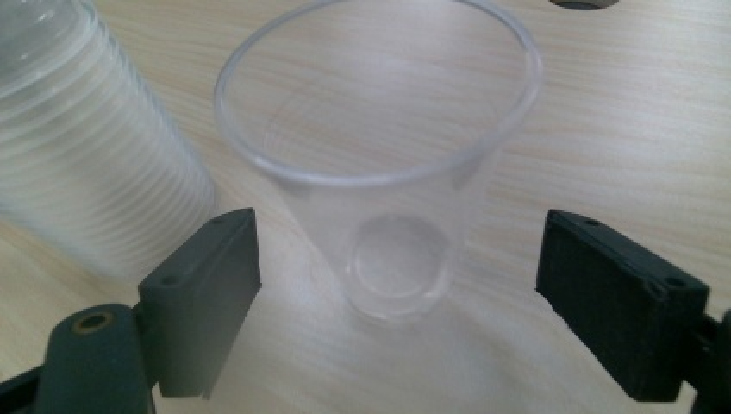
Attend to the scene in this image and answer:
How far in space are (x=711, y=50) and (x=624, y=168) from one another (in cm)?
11.2

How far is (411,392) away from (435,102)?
15.1 cm

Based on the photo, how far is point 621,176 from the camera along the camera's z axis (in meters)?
0.166

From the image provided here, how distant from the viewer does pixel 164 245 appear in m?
0.158

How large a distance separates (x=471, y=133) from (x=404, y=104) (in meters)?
0.044

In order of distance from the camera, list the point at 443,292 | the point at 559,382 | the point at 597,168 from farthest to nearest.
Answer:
1. the point at 597,168
2. the point at 443,292
3. the point at 559,382

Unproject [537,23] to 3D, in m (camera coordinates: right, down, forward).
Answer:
(0.115, -0.122, 0.248)

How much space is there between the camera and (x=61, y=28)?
10.5 cm

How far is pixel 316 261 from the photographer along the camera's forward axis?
160 mm

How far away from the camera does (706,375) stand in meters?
0.062

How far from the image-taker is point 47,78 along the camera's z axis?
10.4cm

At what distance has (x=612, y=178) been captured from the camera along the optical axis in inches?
6.55

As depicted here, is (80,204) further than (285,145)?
No

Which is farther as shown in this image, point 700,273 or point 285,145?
point 285,145

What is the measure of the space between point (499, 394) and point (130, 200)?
14.6 cm

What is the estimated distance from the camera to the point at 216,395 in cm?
13.2

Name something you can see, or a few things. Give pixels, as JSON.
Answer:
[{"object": "single cup", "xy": [388, 173]}]

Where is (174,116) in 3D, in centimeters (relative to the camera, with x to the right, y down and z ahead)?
(-12.0, -5.7, 23.5)
